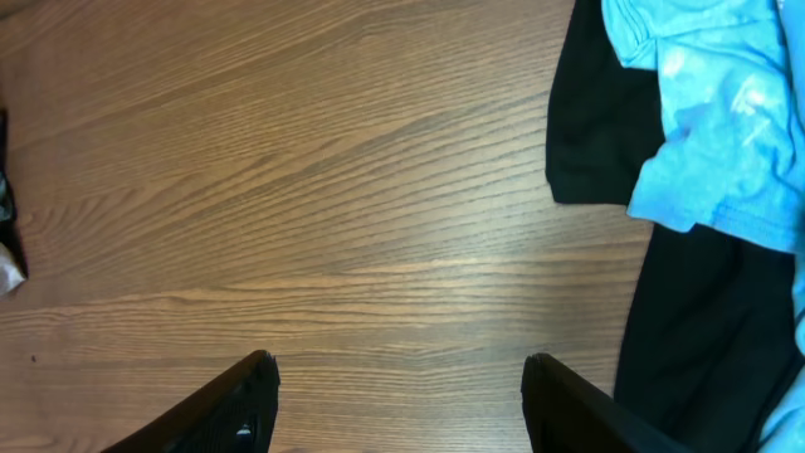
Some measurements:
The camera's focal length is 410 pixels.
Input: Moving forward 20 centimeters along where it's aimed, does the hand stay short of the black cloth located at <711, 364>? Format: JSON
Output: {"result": false}
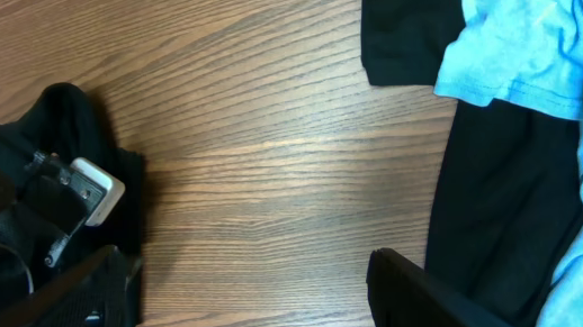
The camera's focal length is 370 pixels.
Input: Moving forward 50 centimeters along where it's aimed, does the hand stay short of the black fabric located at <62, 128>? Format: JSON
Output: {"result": false}
